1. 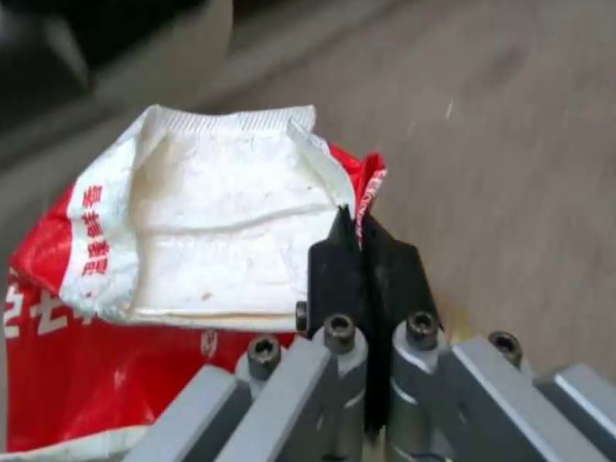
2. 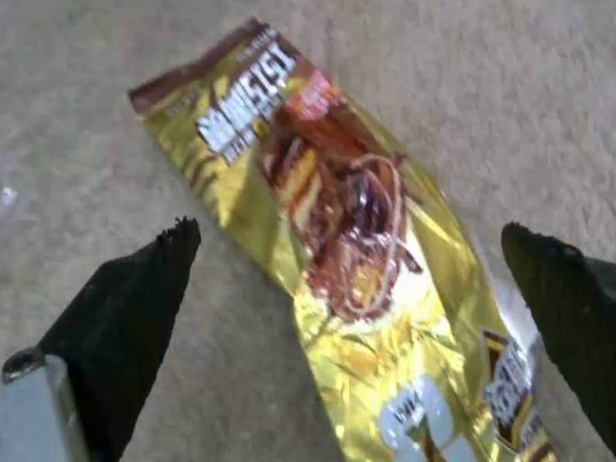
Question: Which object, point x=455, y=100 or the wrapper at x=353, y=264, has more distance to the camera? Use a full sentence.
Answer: Of point x=455, y=100 and the wrapper at x=353, y=264, the camera is farther from point x=455, y=100.

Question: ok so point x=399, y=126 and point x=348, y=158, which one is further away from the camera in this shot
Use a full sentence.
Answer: Looking at point x=399, y=126 and point x=348, y=158, the one further back is point x=399, y=126.

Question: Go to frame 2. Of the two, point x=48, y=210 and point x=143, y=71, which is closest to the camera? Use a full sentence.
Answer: Comparing point x=48, y=210 and point x=143, y=71, the smaller distance from the camera belongs to point x=48, y=210.

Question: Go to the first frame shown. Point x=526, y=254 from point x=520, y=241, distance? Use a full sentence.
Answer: As the crow flies, point x=526, y=254 to point x=520, y=241 is 1.3 centimeters.

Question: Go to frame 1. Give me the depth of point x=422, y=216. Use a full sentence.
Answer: The camera depth at point x=422, y=216 is 33.1 centimeters.

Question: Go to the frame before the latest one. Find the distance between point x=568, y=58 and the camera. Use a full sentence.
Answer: The camera is separated from point x=568, y=58 by 47.6 centimeters.

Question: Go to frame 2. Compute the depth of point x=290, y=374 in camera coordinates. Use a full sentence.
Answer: Point x=290, y=374 appears at a camera distance of 11.7 centimeters.

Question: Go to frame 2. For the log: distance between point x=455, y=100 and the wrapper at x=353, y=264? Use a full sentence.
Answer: Taking depth into account, point x=455, y=100 and the wrapper at x=353, y=264 are 8.6 centimeters apart.

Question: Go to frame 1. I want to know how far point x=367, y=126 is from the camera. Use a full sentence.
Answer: Seen from the camera, point x=367, y=126 lies at a depth of 45.0 centimeters.

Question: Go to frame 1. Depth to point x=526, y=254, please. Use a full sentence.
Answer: Along the camera's viewing axis, point x=526, y=254 is 28.2 centimeters out.

